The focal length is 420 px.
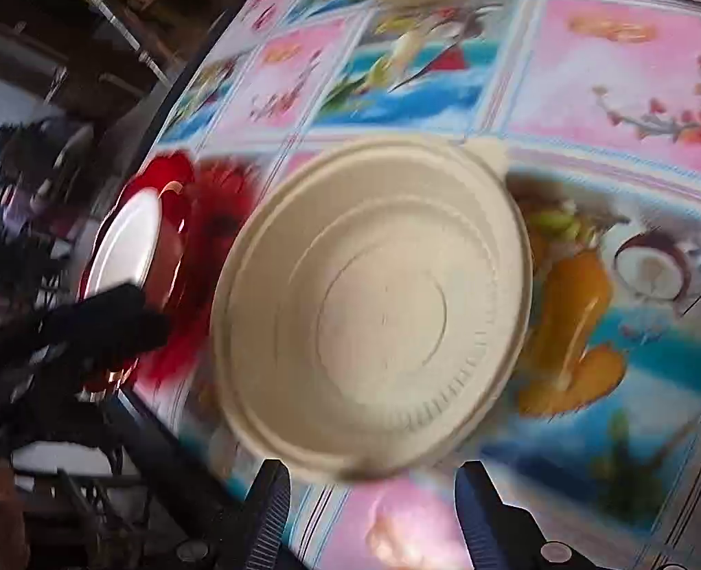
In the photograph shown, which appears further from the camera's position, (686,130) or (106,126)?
(106,126)

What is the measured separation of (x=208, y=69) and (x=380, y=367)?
0.479m

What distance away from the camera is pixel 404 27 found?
27.6cm

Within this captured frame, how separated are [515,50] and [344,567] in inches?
11.72

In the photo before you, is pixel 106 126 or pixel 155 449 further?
pixel 106 126

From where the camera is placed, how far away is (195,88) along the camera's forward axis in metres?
0.475

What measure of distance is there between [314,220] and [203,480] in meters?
0.174

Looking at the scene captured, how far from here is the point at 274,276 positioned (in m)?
0.216

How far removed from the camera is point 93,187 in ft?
9.824

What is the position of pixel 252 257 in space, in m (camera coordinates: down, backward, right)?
(-0.015, -0.212, -0.050)

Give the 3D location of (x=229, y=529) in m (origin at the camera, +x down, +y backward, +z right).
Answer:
(0.052, -0.078, -0.027)

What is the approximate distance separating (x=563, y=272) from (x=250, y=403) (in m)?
0.151

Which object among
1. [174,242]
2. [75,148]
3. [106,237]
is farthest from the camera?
[75,148]

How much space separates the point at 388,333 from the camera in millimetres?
188

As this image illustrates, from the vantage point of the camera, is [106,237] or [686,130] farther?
[106,237]

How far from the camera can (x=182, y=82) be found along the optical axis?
516 millimetres

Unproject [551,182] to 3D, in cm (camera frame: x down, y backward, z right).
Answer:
(-5.1, -17.6, 9.1)

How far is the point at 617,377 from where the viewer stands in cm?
13.4

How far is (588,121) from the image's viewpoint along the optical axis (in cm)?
17.4

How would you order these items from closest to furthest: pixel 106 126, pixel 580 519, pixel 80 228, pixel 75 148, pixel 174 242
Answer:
pixel 580 519 → pixel 174 242 → pixel 75 148 → pixel 80 228 → pixel 106 126

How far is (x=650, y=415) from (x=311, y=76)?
0.329 meters

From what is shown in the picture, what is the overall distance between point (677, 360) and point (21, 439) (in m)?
0.237

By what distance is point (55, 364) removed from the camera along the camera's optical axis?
0.128 meters
